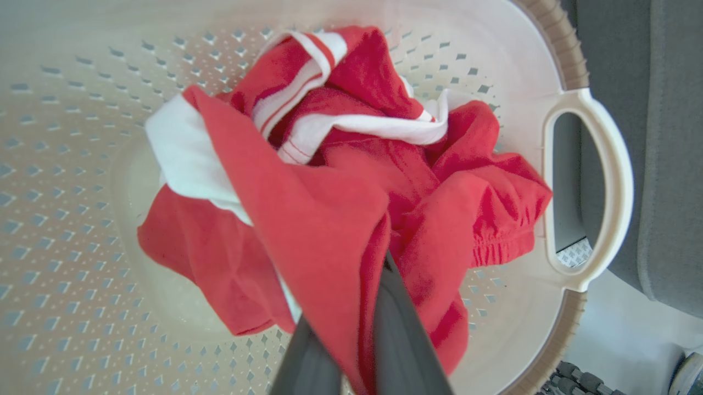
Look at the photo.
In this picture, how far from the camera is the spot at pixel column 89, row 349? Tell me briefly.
15.3 cm or so.
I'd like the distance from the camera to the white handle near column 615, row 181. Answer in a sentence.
That's 12.1 cm.
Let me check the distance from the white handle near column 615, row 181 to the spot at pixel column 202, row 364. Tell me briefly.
~27.3 cm
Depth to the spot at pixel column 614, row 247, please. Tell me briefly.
Approximately 12.5 cm.
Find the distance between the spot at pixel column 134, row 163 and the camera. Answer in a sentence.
The spot at pixel column 134, row 163 sits about 19.0 cm away.
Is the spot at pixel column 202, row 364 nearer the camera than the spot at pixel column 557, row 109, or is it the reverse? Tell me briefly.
Going with the spot at pixel column 557, row 109.
